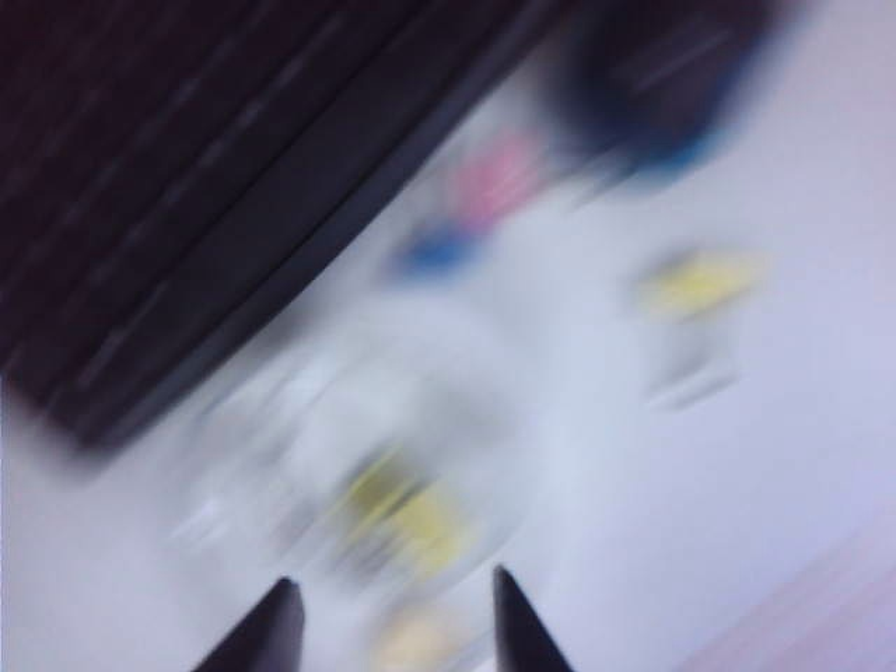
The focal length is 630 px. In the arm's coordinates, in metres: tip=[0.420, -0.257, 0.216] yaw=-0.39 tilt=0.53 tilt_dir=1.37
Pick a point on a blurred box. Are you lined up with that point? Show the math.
Blurred box: at (384, 490)
Spot straight below the gripper: (473, 449)
Error right in the image ≈ -0.032 m
Error up in the image ≈ -0.016 m
Image right, in the arm's axes = (cos(yaw), sin(yaw)) = (cos(-0.39), sin(-0.39)) = (0.925, -0.380)
Image up, in the arm's axes = (-sin(yaw), cos(yaw)) = (0.380, 0.925)
Move = error right × image right + error up × image up = -0.032 × (0.925, -0.380) + (-0.016) × (0.380, 0.925) = (-0.036, -0.003) m
Target = tip + move = (0.420, -0.257) + (-0.036, -0.003) = (0.384, -0.260) m
Distance to move = √((-0.036)² + (-0.003)²) = 0.036 m
Lined up (within 0.02 m)? 0.036 ≥ 0.02, so no
